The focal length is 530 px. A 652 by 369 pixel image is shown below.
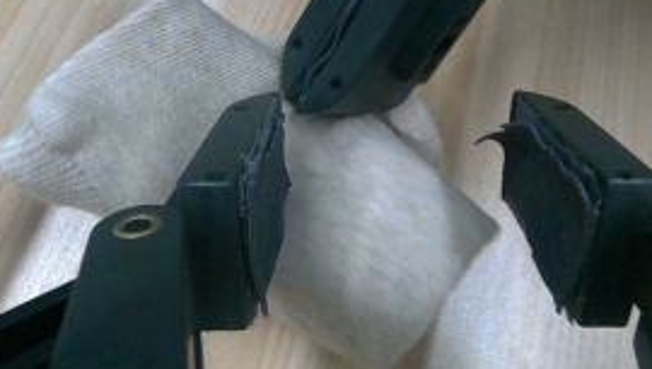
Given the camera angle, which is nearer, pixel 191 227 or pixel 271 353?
pixel 191 227

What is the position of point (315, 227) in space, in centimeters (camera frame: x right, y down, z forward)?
(-0.2, 0.8, 9.7)

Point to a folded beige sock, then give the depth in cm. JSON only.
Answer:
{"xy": [368, 225], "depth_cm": 9.8}

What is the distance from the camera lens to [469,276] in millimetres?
130

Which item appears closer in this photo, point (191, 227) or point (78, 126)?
point (191, 227)

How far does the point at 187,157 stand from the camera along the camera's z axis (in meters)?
0.094

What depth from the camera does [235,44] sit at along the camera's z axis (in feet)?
0.324

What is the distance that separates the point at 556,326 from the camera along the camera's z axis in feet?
0.414

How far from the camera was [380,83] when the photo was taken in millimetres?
98

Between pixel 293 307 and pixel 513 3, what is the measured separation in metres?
0.116

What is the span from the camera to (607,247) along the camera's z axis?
7.2 centimetres

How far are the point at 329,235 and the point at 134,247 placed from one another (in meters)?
0.040

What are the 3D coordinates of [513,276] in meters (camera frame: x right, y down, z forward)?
(0.047, 0.023, 0.130)

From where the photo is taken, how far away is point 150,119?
0.321ft

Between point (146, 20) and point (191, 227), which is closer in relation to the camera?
point (191, 227)

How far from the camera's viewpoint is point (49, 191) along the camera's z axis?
0.102 m

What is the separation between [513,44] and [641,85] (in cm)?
4.0

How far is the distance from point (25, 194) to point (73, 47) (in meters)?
0.043
